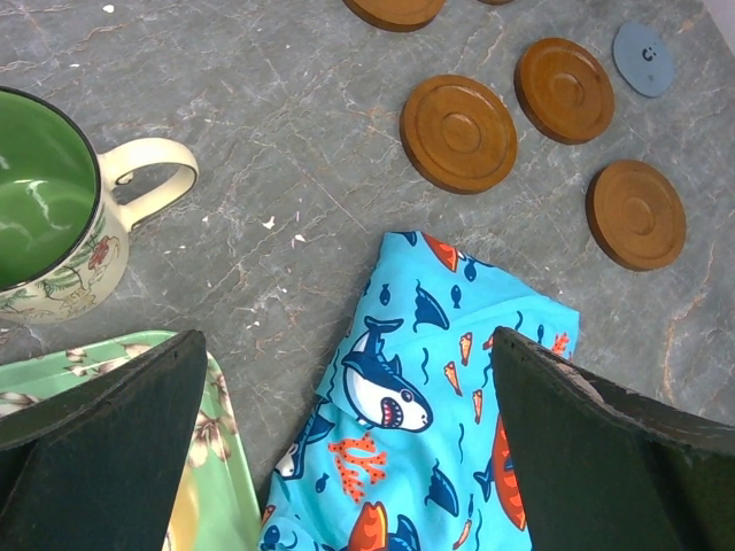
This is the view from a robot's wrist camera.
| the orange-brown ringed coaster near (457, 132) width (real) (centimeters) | 11 |
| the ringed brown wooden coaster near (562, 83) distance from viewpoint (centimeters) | 48 |
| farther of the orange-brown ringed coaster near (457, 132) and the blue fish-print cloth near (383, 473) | orange-brown ringed coaster |
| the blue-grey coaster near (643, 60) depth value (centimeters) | 53 |
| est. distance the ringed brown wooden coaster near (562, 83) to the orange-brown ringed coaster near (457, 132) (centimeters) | 14 |
